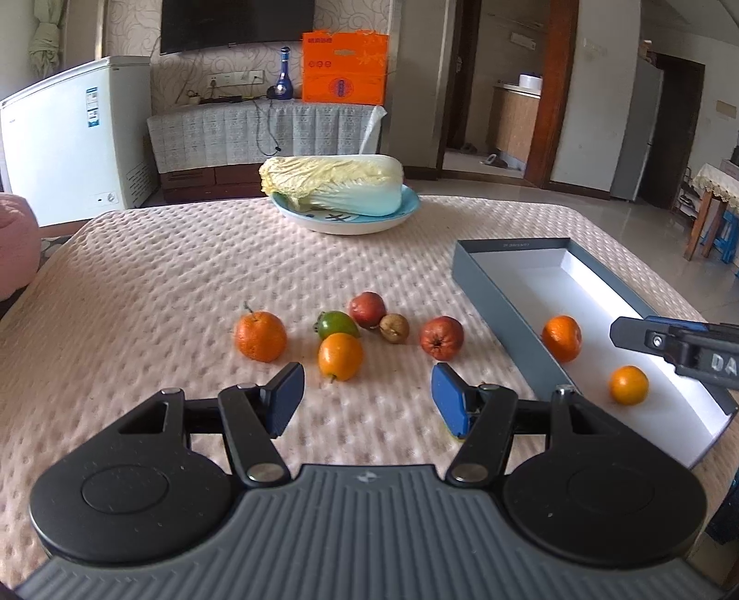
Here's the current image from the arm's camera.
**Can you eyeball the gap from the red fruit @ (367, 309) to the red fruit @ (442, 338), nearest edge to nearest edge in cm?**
3.3

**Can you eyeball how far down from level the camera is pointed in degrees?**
37

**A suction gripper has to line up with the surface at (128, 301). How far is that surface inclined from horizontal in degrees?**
0

